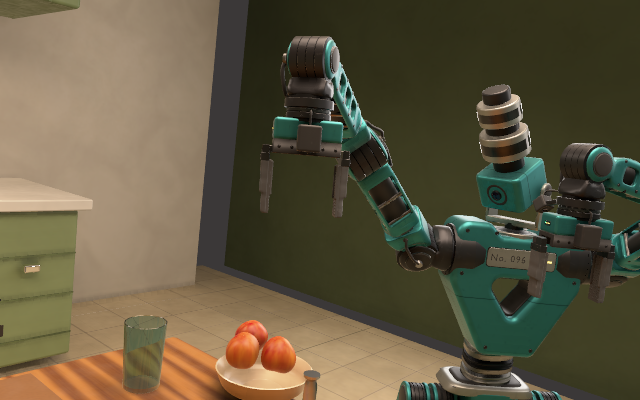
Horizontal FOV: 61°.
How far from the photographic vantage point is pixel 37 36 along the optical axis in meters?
3.526

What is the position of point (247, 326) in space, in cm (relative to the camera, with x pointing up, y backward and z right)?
(-24.1, -103.9, -13.8)

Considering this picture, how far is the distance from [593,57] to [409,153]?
140.5cm

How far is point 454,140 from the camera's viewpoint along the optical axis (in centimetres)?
396.1

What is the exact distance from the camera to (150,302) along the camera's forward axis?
4.195 m

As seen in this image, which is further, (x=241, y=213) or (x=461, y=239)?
(x=241, y=213)

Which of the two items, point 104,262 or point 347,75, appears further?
point 347,75

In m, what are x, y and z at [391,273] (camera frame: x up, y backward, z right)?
(-0.583, -4.317, 0.567)

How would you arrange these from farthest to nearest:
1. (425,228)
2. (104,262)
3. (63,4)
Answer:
1. (104,262)
2. (63,4)
3. (425,228)

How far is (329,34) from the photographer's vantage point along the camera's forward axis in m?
4.703

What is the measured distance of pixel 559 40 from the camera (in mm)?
3488

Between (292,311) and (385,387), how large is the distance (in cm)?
136.6

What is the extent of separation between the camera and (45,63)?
11.771ft

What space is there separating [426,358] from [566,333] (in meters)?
0.903

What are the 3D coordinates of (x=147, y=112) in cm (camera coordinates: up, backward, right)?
(67.6, -420.7, -133.3)

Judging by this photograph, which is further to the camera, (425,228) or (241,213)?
(241,213)

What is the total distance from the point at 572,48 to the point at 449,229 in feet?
9.141

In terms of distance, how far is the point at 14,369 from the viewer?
2868mm

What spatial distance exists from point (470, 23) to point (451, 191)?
1.203 m

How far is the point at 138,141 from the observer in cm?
418.6

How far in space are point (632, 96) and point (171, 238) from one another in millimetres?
3491

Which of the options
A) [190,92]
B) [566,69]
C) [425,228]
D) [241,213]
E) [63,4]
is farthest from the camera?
[241,213]

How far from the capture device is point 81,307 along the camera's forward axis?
3917mm
